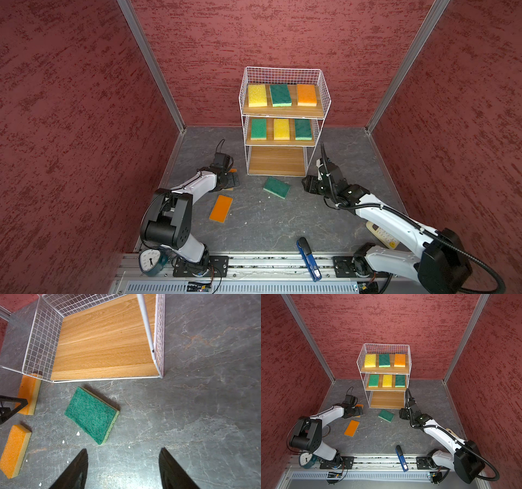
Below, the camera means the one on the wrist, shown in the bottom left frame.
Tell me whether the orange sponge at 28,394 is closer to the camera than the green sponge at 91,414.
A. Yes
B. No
B
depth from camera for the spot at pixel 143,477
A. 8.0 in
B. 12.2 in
A
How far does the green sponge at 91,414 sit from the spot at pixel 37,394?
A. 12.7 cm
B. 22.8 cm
B
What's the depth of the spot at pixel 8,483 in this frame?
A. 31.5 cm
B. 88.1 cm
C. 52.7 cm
A
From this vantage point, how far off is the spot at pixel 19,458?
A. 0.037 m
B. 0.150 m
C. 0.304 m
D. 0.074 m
C
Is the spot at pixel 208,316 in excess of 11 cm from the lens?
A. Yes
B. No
A
